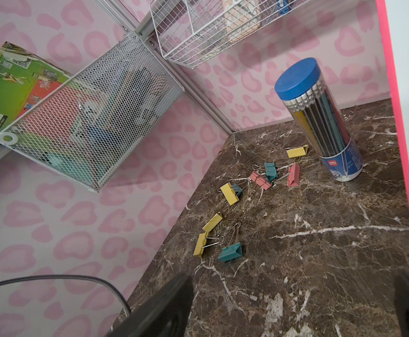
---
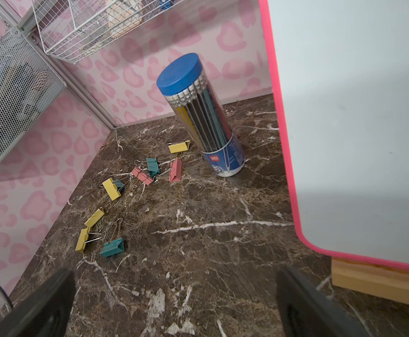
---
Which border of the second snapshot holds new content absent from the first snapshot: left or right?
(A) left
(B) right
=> B
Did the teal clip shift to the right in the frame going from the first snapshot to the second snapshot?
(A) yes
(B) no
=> B
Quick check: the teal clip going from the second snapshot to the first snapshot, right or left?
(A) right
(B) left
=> A
